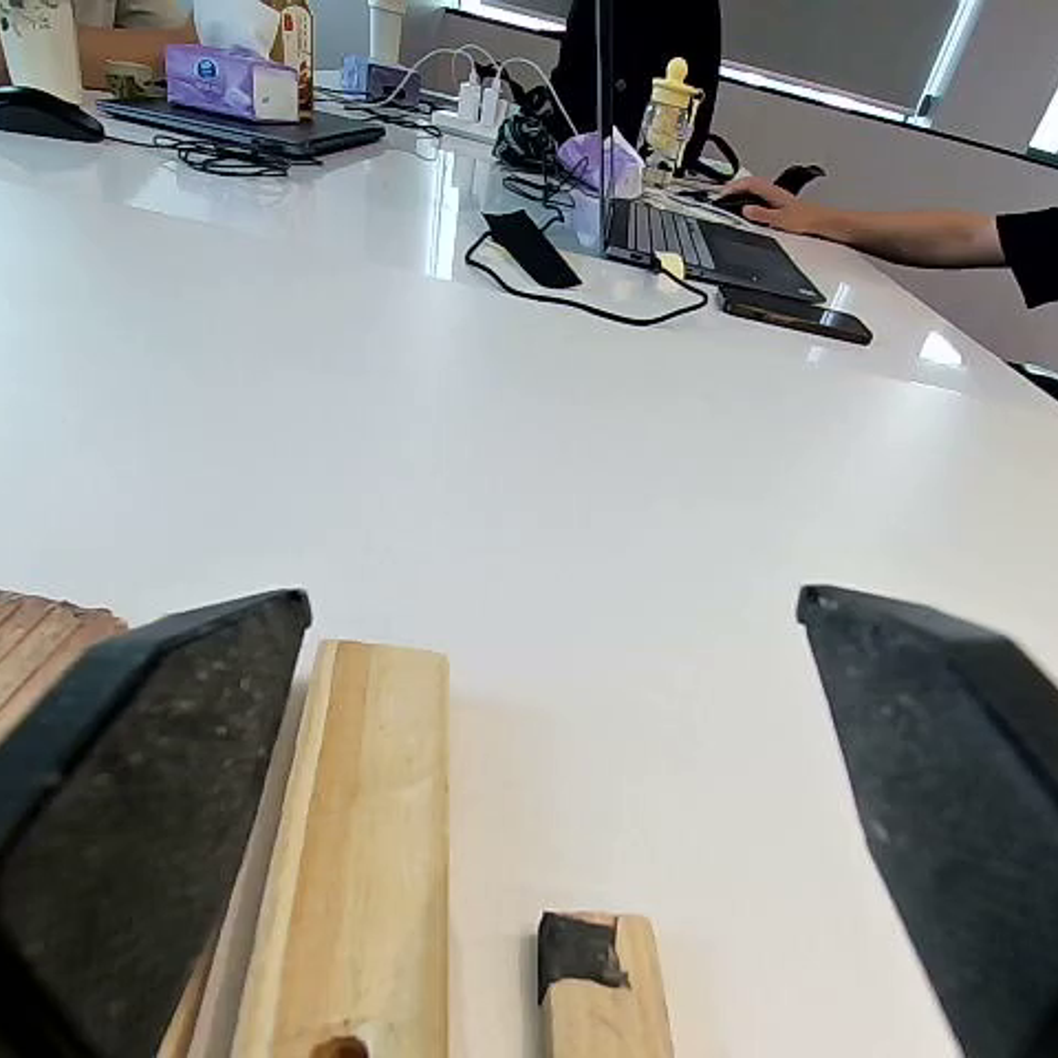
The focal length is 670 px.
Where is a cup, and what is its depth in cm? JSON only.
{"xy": [40, 49], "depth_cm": 66.4}
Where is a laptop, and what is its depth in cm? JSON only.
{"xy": [201, 122], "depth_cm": 71.5}
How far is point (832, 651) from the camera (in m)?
0.09
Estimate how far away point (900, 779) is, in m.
0.07
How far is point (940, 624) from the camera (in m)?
0.07
